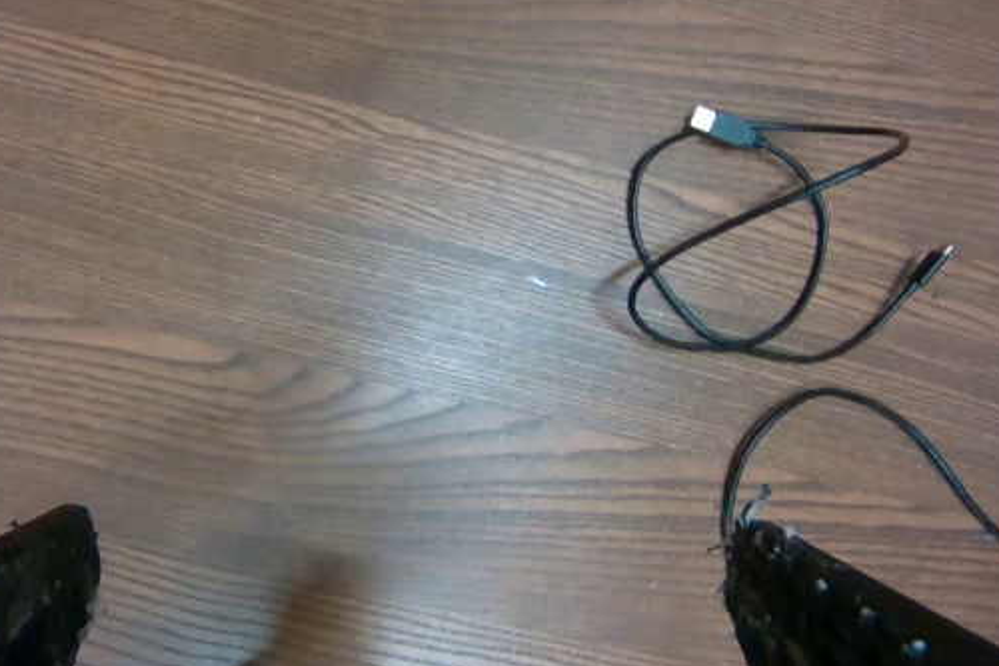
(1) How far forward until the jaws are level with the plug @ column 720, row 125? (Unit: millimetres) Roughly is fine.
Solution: 343 mm.
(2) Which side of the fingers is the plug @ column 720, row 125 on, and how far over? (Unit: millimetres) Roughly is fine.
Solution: 186 mm to the right.
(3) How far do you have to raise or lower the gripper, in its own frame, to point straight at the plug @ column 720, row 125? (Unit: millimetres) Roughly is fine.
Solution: 3 mm up.
